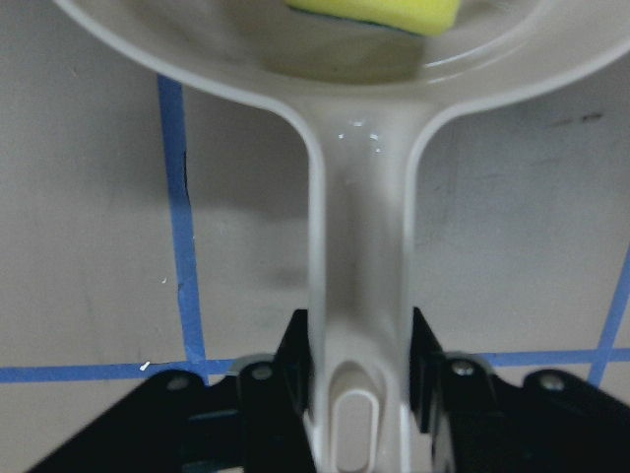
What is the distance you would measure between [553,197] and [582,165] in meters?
0.021

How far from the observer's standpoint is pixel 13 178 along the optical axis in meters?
0.205

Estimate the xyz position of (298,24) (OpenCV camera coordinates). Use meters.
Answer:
(-0.008, -0.079, 0.171)

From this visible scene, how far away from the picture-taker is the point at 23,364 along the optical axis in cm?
23.3

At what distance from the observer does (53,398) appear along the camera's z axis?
0.789 feet

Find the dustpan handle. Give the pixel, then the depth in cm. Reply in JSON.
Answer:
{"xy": [360, 275], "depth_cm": 14.8}

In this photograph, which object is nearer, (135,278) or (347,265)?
(347,265)

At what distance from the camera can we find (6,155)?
20.1 cm

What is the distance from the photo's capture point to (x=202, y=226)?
21.9cm

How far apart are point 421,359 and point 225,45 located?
0.428 ft

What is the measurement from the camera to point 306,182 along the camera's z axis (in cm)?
21.6

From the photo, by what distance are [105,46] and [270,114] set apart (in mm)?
74

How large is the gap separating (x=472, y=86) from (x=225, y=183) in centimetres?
11.7

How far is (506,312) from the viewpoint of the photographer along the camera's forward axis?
0.247 metres

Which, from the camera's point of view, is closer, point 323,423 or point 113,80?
point 323,423

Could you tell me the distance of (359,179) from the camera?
14.6 centimetres

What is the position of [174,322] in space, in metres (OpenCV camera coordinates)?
(-0.074, 0.045, 0.234)

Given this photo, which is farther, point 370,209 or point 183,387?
point 370,209
